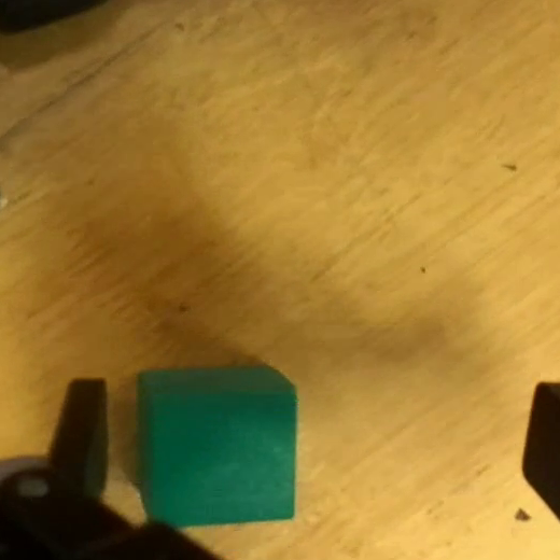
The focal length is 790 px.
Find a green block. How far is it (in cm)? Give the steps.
Position in the image: (215, 414)
Endpoints: (139, 449), (295, 444)
Apparent size = √((295 - 139)² + (449 - 444)²) = 156 px
Physical size ≈ 3.5 cm
Distance from the camera = focal length · physical size / apparent size = 790 · 3.5 / 156 = 17.7 cm
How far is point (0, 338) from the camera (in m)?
0.191
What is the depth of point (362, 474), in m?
0.209
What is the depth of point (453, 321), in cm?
20.6
